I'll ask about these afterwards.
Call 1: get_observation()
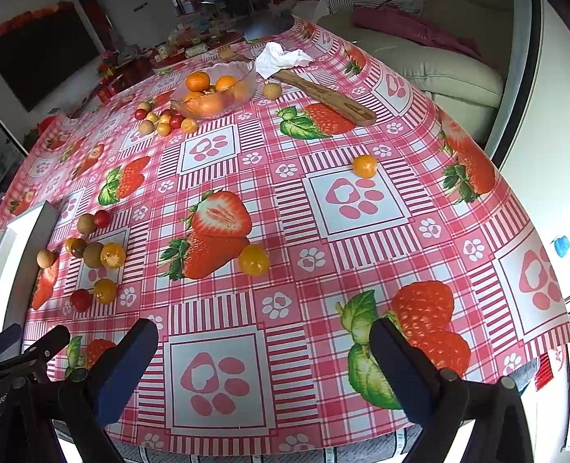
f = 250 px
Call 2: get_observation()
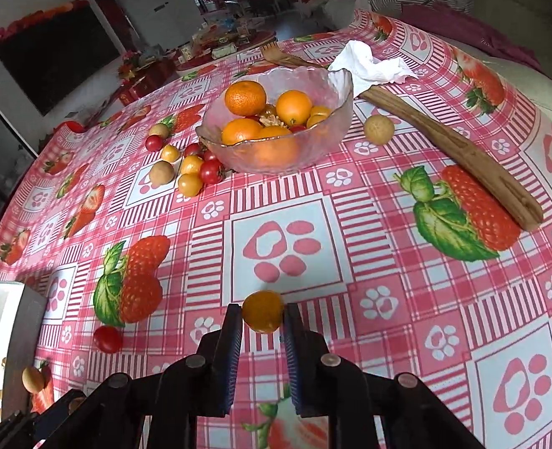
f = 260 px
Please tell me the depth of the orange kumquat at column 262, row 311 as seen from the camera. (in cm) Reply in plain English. 11.4 centimetres from the camera.
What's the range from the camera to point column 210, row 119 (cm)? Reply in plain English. I'd say 20.5 centimetres.
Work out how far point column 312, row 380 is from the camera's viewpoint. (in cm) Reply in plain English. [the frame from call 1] Estimated at 13.1 centimetres.
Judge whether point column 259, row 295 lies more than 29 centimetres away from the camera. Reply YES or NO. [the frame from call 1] NO
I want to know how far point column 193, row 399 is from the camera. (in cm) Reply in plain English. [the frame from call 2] Depth: 5.8 centimetres.
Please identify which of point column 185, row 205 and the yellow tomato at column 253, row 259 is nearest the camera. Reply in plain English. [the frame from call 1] The yellow tomato at column 253, row 259 is nearer the lens.
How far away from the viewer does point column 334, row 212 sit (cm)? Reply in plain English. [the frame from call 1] About 19.7 centimetres from the camera.
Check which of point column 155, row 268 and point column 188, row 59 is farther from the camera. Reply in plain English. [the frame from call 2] Point column 188, row 59, it's more distant.
